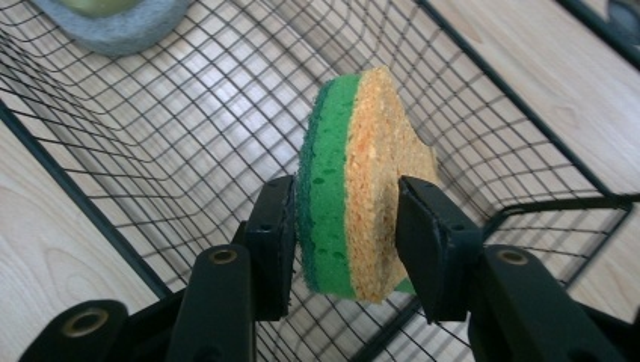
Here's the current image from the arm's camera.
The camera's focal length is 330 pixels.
**Estimate, in the real 3D scene, the distance from point (603, 67) to point (444, 157).
A) 5.1 inches
B) 8.7 inches**
A)

**Estimate how far from the lens point (82, 278) is.
A) 2.9 inches
B) 6.9 inches
C) 4.5 inches
D) 1.9 inches**
B)

**Where along the depth axis is point (67, 225), counting from the camera?
A) 7.1 inches
B) 12.2 inches**
A)

**Can you tell if point (444, 157) is more than 18 inches away from the camera?
A) No
B) Yes**
A)

**Need depth of point (287, 332) from the camera.
A) 4.2 inches
B) 7.0 inches**
B)

